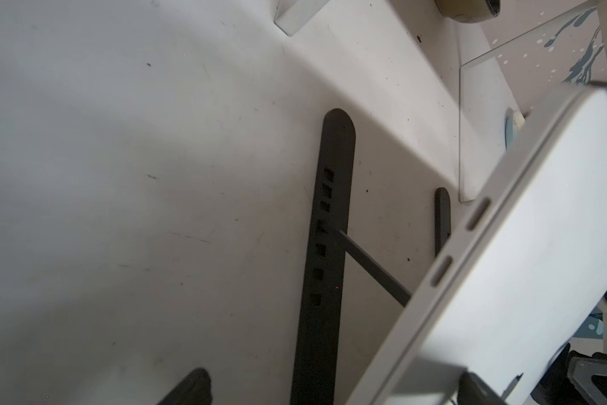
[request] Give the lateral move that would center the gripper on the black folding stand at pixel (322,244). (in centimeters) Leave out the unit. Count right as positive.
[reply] -0.9
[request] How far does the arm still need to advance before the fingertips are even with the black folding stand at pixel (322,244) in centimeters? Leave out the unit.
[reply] 8.8
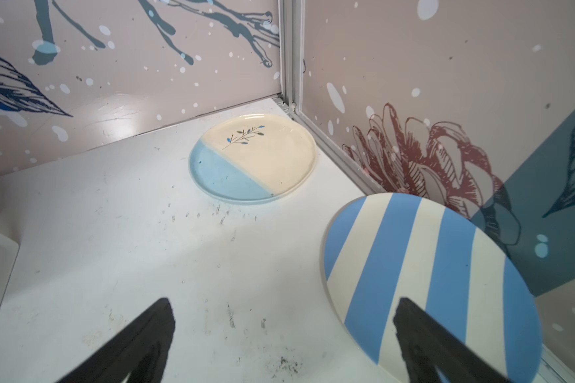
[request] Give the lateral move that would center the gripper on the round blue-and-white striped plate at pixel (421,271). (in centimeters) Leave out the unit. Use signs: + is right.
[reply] 15.5
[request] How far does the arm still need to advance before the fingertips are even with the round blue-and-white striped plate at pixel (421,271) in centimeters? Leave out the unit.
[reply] 12.1
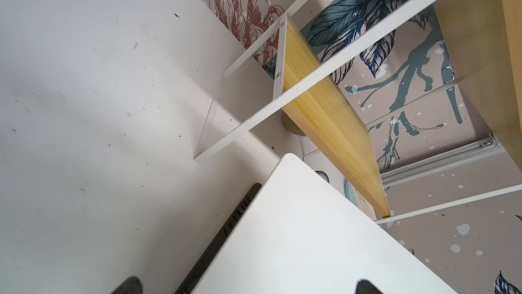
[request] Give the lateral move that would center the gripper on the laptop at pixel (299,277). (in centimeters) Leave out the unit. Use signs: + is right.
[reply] 4.1
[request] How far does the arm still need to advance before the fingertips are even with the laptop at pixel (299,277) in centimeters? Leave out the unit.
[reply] 6.9
